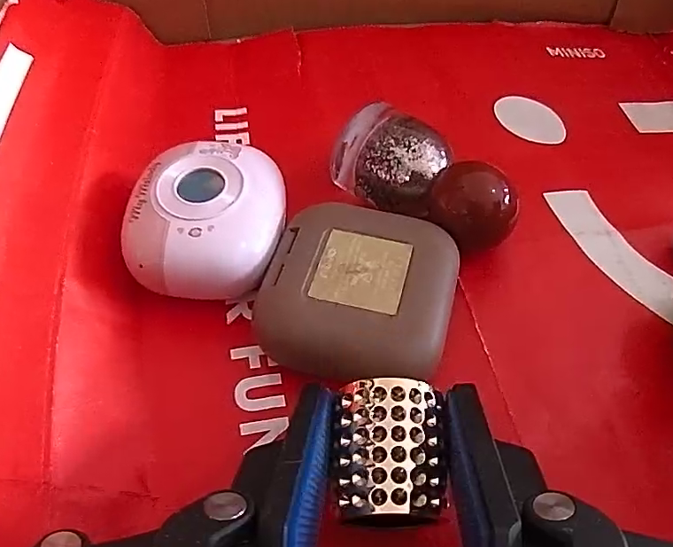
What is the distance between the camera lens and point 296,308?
0.432 ft

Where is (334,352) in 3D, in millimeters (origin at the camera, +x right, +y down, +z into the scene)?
(-1, 18, 127)

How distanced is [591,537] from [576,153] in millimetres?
167

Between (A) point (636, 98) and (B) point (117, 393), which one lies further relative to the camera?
(A) point (636, 98)

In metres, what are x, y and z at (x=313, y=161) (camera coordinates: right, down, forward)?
(-0.008, -0.039, 0.189)

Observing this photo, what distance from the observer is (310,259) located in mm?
140

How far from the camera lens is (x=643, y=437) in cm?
12.9

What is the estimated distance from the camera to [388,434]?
0.11 metres

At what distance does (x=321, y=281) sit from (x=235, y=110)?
0.339 ft

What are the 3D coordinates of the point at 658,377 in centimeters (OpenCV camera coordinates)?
(9.5, 3.1, 14.0)

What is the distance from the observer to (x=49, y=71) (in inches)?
6.68

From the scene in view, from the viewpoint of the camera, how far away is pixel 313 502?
9.0cm

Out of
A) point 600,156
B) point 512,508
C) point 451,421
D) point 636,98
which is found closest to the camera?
point 512,508

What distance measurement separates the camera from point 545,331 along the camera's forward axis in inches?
5.86

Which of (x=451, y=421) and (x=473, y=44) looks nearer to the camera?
(x=451, y=421)

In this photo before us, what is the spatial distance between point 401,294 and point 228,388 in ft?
0.17

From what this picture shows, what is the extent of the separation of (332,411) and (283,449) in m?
0.02

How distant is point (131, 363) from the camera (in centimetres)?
13.7

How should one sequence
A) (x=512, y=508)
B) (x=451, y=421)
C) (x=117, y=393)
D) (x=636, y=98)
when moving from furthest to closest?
(x=636, y=98)
(x=117, y=393)
(x=451, y=421)
(x=512, y=508)

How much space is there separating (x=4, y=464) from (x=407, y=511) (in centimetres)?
9.0

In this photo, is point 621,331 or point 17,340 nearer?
point 17,340

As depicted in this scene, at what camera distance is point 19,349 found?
12.0 cm
